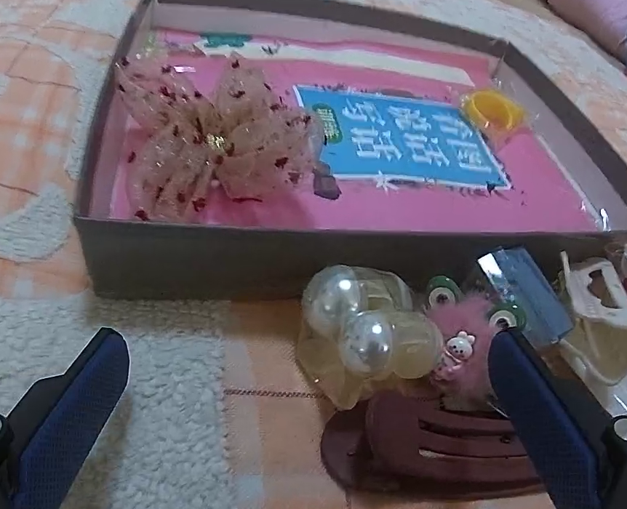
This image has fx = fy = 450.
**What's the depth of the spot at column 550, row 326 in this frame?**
14.4 centimeters.

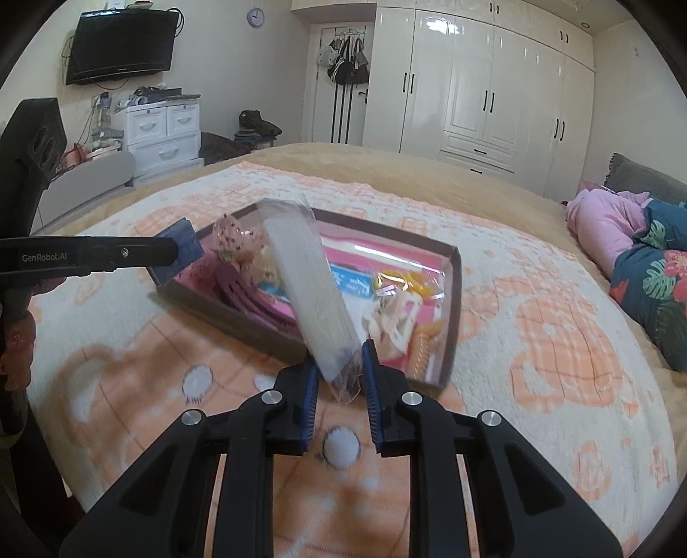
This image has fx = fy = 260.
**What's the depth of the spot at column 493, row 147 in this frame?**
199.0 centimeters.

